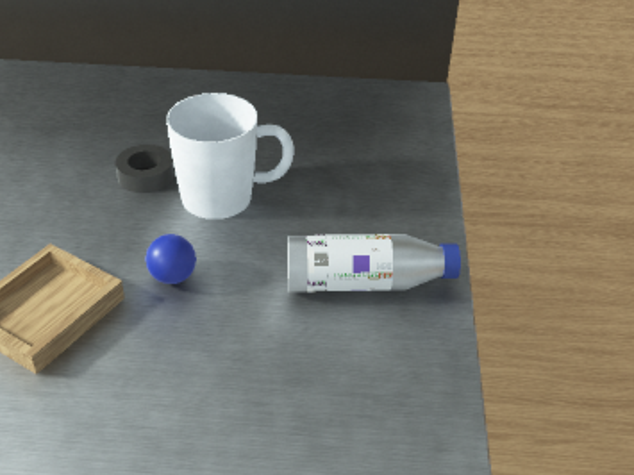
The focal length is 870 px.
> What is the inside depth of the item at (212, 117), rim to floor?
about 9.0 cm
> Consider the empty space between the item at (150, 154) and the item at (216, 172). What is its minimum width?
about 1.7 cm
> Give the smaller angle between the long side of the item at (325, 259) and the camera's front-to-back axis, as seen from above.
about 85 degrees
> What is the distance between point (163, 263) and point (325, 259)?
about 13.5 cm
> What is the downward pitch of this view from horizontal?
about 41 degrees
